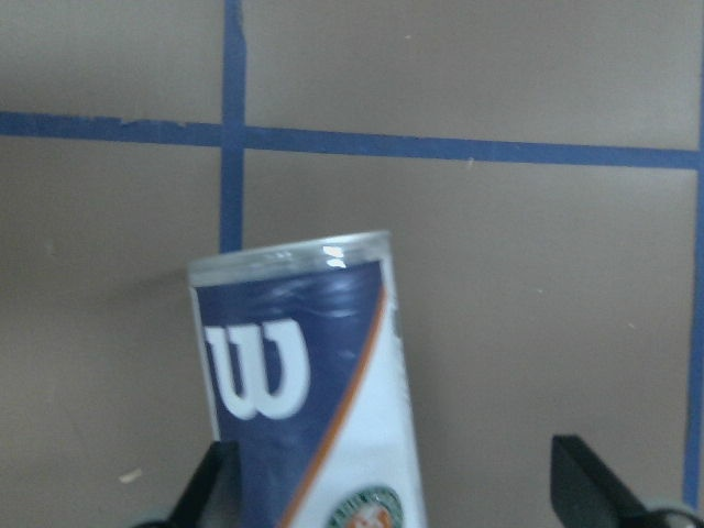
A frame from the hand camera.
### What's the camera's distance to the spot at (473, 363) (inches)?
9.5in.

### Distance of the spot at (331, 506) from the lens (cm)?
16.9cm.

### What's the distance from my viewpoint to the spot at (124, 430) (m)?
0.221m.

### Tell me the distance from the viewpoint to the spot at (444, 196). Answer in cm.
23.8cm.

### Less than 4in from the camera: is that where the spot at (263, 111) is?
No.

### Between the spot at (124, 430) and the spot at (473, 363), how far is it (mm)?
160mm.

